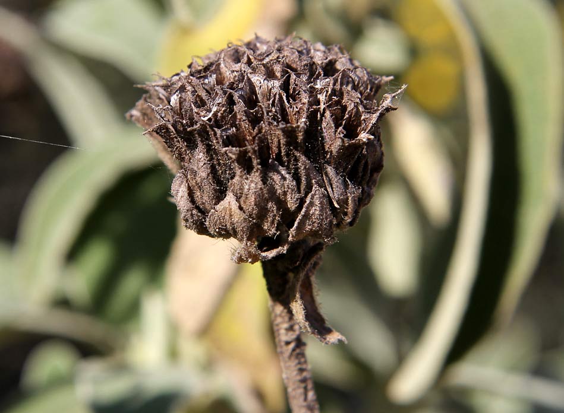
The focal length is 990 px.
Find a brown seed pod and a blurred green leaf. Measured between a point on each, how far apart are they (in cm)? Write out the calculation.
Brown seed pod: pixel (270, 142), depth: about 13.7 cm
Blurred green leaf: pixel (69, 207), depth: about 24.2 cm
Offset in the image plane: about 5.1 cm
Depth offset = 24.2 - 13.7 = 10.5 cm
Total distance = sqrt(offset in the image plane^2 + depth offset^2) = sqrt(5.1^2 + 10.5^2) = 11.7 cm
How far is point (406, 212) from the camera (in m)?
0.260
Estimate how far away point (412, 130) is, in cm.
25.0
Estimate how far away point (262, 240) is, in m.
0.141
